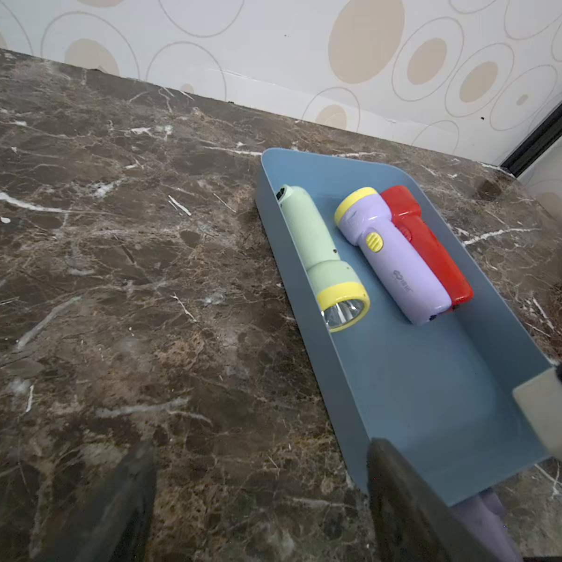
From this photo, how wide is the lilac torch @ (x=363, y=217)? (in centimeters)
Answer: 3.7 centimeters
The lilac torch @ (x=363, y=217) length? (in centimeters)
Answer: 12.3 centimeters
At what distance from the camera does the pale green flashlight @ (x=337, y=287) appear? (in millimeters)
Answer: 209 millimeters
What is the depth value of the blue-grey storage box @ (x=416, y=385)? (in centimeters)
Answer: 23.8 centimeters
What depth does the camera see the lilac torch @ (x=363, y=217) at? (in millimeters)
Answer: 284 millimeters
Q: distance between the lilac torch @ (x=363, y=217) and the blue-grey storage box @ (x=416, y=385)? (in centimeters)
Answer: 13.8 centimeters
